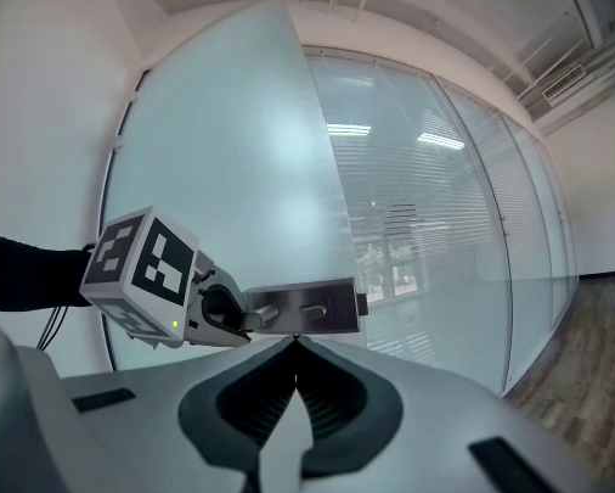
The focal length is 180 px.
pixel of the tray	can't see any tray
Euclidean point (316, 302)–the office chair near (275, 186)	can't see any office chair
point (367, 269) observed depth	62.6 cm
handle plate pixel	(305, 303)
